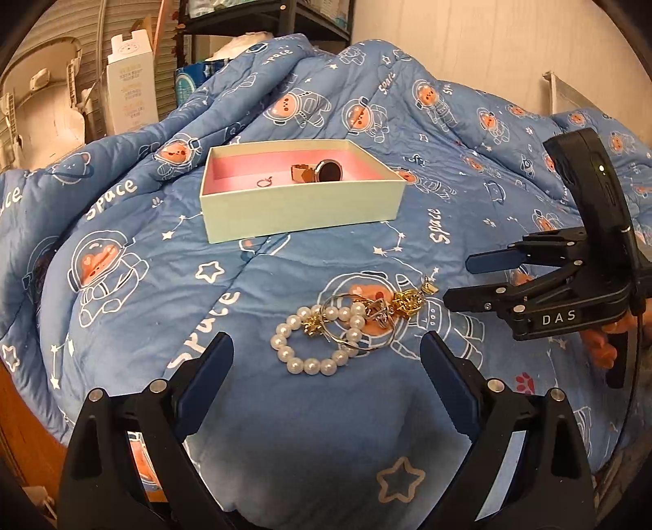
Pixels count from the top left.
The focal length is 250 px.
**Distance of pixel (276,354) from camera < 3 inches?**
No.

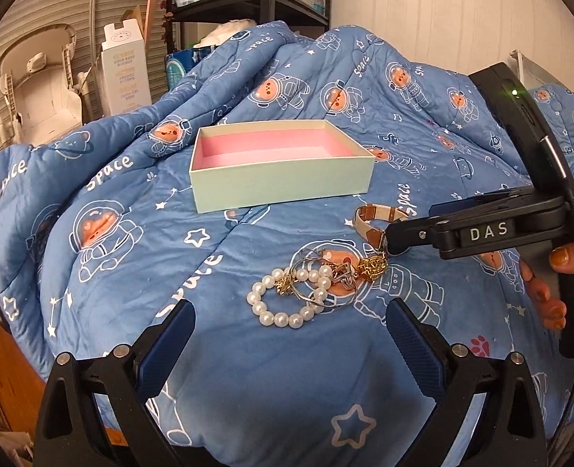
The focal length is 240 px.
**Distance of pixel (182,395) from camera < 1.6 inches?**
No.

